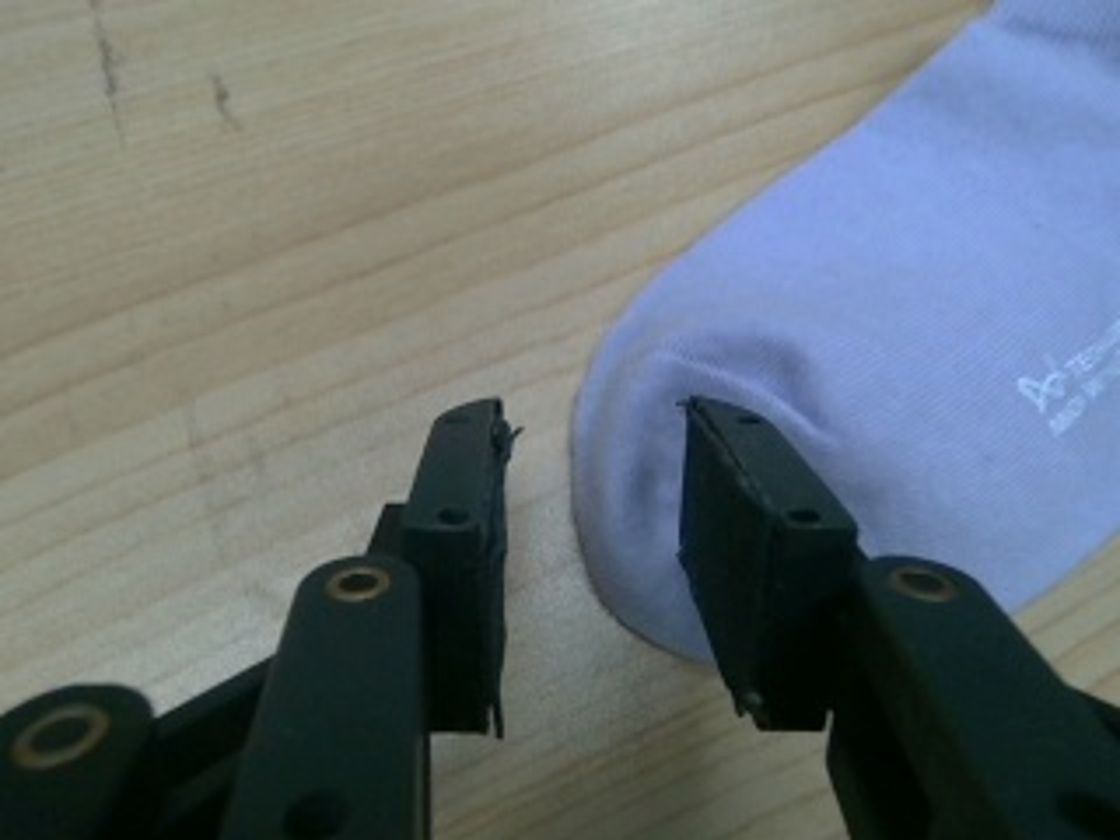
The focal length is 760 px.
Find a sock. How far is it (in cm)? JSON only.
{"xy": [974, 302], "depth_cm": 13.1}
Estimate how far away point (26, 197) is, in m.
0.145
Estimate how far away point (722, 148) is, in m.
0.150
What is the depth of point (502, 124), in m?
0.152
